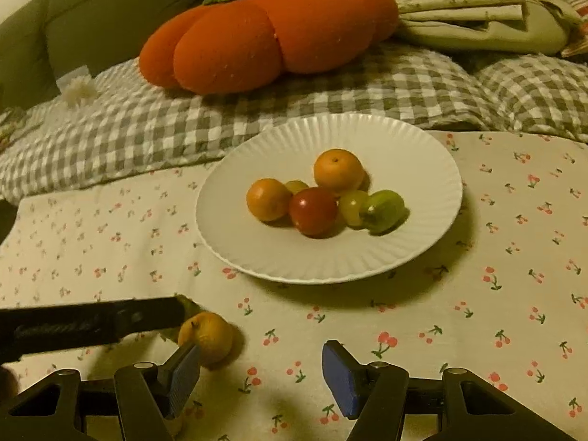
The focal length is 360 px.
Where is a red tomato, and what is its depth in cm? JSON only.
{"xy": [312, 210], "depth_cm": 26.2}
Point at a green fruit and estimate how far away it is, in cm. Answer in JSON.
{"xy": [384, 208], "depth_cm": 23.1}
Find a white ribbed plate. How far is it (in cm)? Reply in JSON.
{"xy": [402, 158], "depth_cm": 28.1}
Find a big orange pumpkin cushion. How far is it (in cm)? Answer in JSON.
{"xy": [312, 25], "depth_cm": 30.9}
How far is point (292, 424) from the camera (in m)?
0.190
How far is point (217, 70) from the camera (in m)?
0.341
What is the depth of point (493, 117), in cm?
29.6
